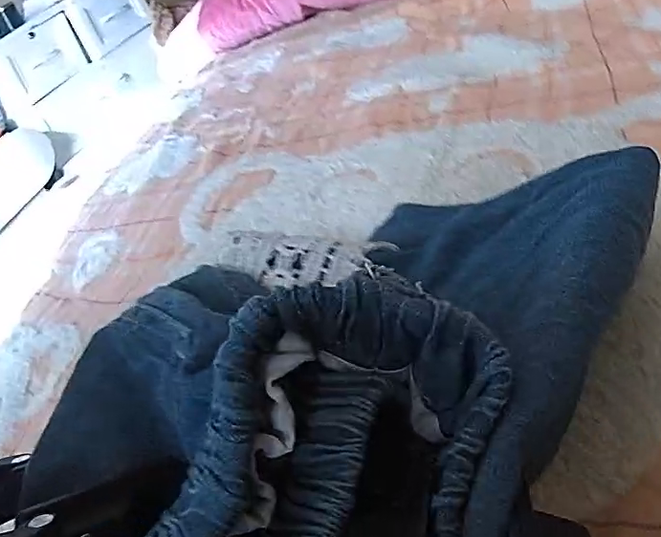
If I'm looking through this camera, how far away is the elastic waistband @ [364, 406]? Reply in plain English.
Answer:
112mm or so.
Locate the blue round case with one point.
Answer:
I can't see the blue round case here.
